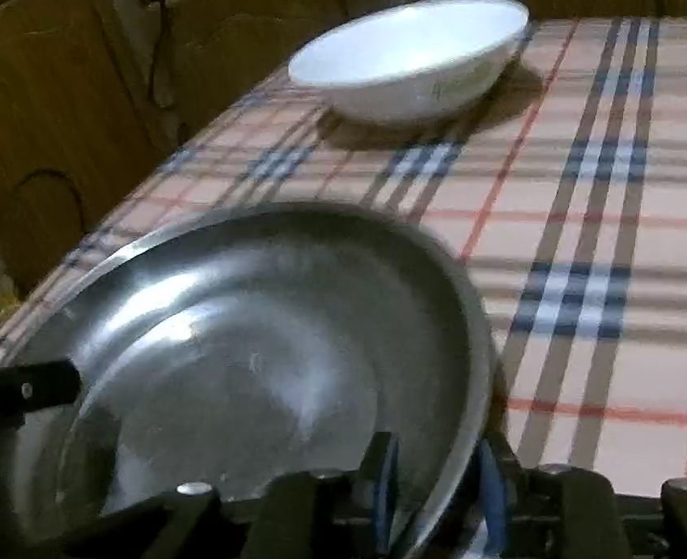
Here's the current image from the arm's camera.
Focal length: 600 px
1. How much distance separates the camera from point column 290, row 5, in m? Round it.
0.75 m
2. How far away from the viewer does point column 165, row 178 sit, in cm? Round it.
41 cm
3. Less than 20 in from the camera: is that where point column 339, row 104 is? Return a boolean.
true
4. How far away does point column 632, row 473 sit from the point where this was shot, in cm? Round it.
15 cm
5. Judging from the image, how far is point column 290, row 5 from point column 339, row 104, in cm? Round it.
49 cm
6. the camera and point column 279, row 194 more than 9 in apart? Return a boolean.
true
